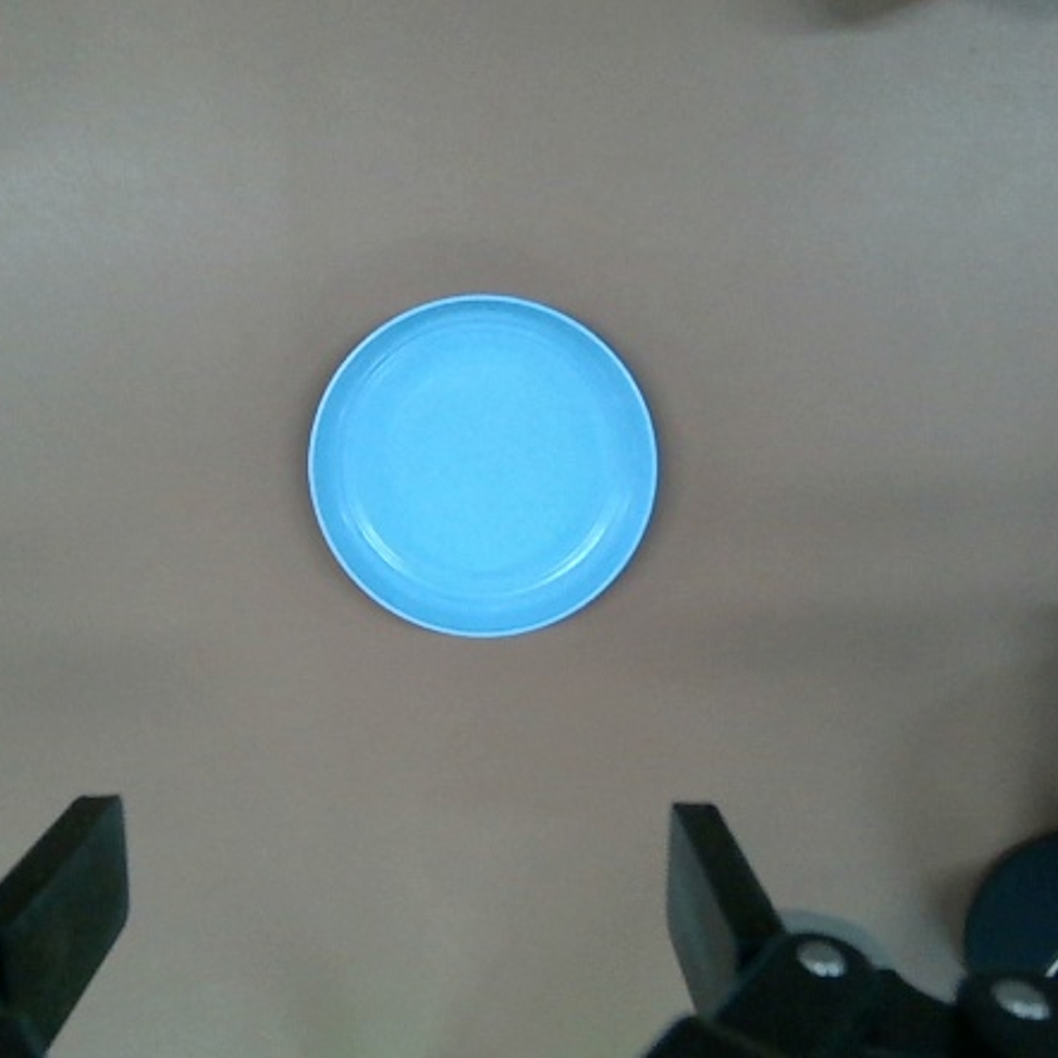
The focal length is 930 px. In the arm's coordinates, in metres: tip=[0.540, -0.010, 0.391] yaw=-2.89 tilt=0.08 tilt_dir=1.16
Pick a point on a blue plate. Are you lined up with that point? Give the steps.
Blue plate: at (483, 469)
Spot straight below the gripper: (472, 475)
Error right in the picture ≈ 0.007 m
Error up in the picture ≈ 0.003 m
Picture right, in the arm's axes = (cos(yaw), sin(yaw)) = (cos(-2.89), sin(-2.89)) = (-0.969, -0.249)
Picture up, in the arm's axes = (-sin(yaw), cos(yaw)) = (0.249, -0.969)
Move = error right · picture right + error up · picture up = 0.007 · (-0.969, -0.249) + 0.003 · (0.249, -0.969) = (-0.006, -0.005) m
Target = tip + move = (0.540, -0.010) + (-0.006, -0.005) = (0.534, -0.015) m
Length of the move = √((-0.006)² + (-0.005)²) = 0.008 m
Lined up (within 0.02 m)? 0.008 < 0.02, so yes
